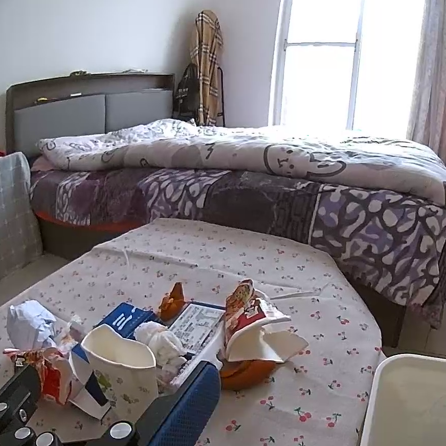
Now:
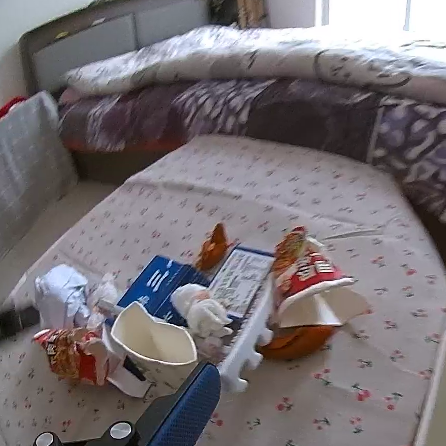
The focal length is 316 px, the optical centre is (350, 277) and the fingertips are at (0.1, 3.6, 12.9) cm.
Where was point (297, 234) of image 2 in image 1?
[244, 285]
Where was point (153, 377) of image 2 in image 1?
[112, 395]
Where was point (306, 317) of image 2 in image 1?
[251, 354]
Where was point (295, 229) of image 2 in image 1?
[242, 282]
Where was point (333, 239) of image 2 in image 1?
[276, 299]
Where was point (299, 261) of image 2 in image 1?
[246, 305]
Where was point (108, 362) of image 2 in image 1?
[71, 384]
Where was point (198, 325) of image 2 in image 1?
[157, 353]
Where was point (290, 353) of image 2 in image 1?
[238, 384]
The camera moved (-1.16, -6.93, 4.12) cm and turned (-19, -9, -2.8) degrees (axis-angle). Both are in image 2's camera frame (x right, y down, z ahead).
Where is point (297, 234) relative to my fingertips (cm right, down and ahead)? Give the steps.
In image 1: (244, 285)
Lens distortion: small
Without the rotation = (244, 285) rotated by (19, 9, 2.8) degrees = (296, 175)
Shift in y = 175 - 234 = -59 px
Pixels from centre = 175 - 277 = -102 px
Depth = (focal length × move down - pixels from centre × move ahead) / shift = (316 × (-6.93) - (-102) × 4.12) / (-59) = (-2189.88 - (-420.24)) / (-59) = -1769.64 / (-59) = 30.0 cm
Right of the camera = (x - centre x) × depth / focal length = (297 - 350) × 30.0 / 316 = -5.0 cm
Down from the camera = (y - centre y) × depth / focal length = (234 - 277) × 30.0 / 316 = -4.1 cm
Offset = (right, down, depth) - fingertips = (-5.0, -4.1, 30.0) - (0.1, 3.6, 12.9) = (-5.1, -7.7, 17.1) cm
Is that point where the fingertips would close? no
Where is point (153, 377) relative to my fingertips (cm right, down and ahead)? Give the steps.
In image 1: (112, 395)
Lens distortion: too large to triangulate
Estimated depth ≈ 22.2 cm
Right of the camera ≈ -16.8 cm
Down from the camera ≈ 8.6 cm
Offset = (right, down, depth) - fingertips = (-16.8, 8.6, 22.2) - (0.1, 3.6, 12.9) = (-16.9, 5.0, 9.3) cm
Is that point where the fingertips would close? no
